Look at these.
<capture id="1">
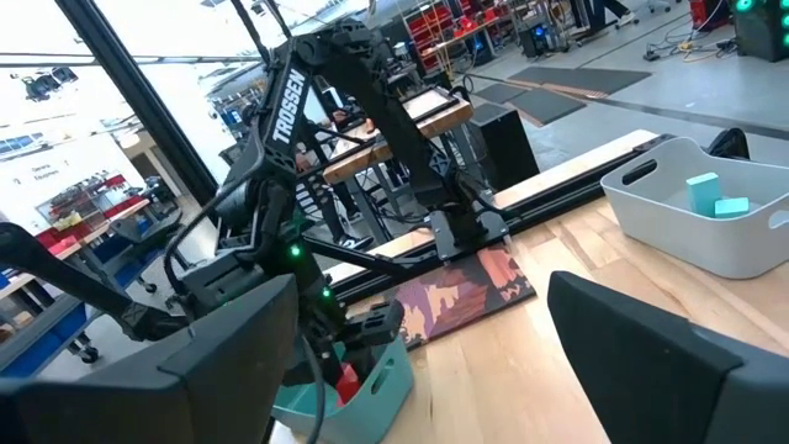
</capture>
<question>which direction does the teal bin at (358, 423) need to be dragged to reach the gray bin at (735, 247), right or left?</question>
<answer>right</answer>
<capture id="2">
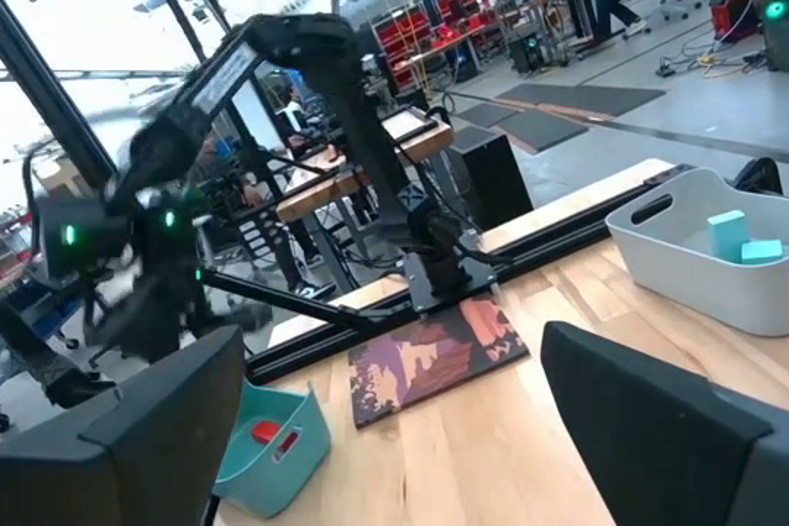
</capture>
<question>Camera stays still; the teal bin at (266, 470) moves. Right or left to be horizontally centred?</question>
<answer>right</answer>
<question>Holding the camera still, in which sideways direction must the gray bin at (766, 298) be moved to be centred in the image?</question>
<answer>left</answer>
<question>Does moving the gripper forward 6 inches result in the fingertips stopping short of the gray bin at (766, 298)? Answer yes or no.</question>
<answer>yes</answer>
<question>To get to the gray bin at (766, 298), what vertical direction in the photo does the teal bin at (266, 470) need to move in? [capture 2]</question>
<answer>up</answer>
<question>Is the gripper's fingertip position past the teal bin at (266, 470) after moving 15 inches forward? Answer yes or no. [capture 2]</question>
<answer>yes</answer>
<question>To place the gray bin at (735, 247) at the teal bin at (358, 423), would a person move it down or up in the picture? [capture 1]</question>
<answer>down</answer>
